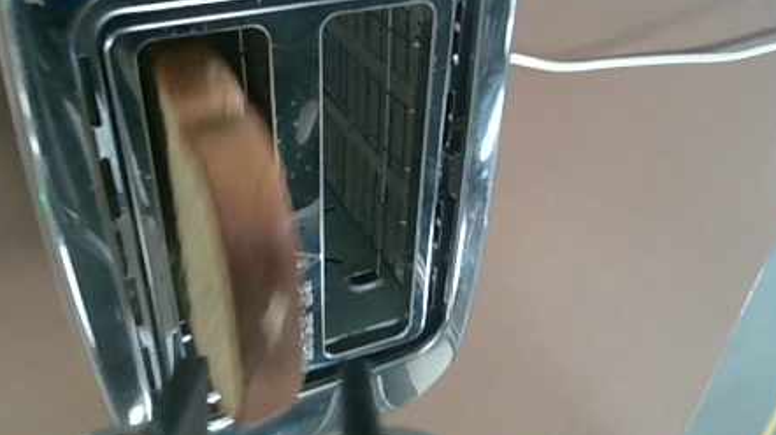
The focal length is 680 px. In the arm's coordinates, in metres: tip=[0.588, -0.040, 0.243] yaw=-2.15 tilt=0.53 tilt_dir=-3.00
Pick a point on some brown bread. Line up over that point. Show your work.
Brown bread: pixel (230, 239)
Spot straight below the gripper: (246, 324)
Error right in the image ~ -0.003 m
Error up in the image ~ 0.029 m
Image right, in the arm's axes = (cos(yaw), sin(yaw)) = (cos(-2.15), sin(-2.15)) = (-0.547, -0.837)
Image up, in the arm's axes = (-sin(yaw), cos(yaw)) = (0.837, -0.547)
Move = error right * image right + error up * image up = -0.003 * (-0.547, -0.837) + 0.029 * (0.837, -0.547) = (0.026, -0.013) m
Target = tip + move = (0.588, -0.040) + (0.026, -0.013) = (0.614, -0.053) m
Distance to move = sqrt(0.026**2 + (-0.013)**2) = 0.029 m
Lined up already (within 0.02 m)? 0.029 >= 0.02, so no
